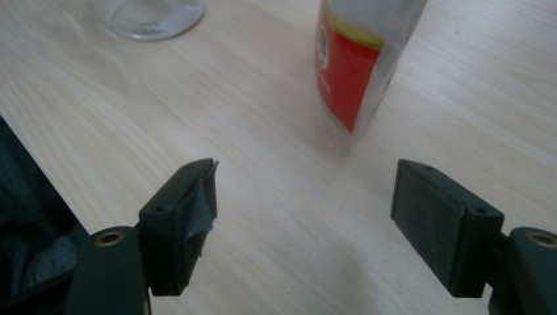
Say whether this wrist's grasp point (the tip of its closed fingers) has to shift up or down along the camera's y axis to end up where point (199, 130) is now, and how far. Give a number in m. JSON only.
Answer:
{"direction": "up", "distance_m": 0.023}

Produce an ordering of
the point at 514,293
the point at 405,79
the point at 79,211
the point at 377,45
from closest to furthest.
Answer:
the point at 514,293
the point at 377,45
the point at 79,211
the point at 405,79

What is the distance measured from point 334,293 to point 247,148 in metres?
0.086

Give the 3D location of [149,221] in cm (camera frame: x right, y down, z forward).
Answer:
(-2.8, 1.4, 6.2)

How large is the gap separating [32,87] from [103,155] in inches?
3.36

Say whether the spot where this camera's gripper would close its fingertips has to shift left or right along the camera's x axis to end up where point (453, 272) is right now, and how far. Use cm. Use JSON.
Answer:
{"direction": "right", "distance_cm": 3.4}

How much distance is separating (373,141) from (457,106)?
0.210ft

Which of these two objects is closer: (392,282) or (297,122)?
(392,282)

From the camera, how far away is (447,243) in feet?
0.236

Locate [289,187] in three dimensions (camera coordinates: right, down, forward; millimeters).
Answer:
(6, 16, 151)

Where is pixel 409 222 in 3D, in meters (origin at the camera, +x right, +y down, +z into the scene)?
(0.041, 0.021, 0.090)

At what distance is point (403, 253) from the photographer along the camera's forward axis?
13.2 centimetres

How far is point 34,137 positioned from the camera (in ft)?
0.555

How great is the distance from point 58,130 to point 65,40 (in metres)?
0.091

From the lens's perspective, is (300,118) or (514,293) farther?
(300,118)

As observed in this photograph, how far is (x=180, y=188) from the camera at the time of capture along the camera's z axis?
0.073 meters

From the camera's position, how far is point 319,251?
133mm

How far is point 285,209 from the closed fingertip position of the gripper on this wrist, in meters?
0.038

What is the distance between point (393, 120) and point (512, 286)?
4.97 inches

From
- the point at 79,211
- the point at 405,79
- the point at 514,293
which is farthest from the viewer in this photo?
the point at 405,79

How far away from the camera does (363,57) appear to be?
0.401ft

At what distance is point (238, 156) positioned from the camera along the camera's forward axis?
0.161 meters

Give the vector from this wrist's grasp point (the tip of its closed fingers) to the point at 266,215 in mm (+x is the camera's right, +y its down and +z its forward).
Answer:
(-15, 23, 30)

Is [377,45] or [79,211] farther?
[79,211]

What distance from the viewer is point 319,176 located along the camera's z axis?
154 mm

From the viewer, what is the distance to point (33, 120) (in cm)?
17.6

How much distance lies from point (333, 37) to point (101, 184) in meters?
0.141
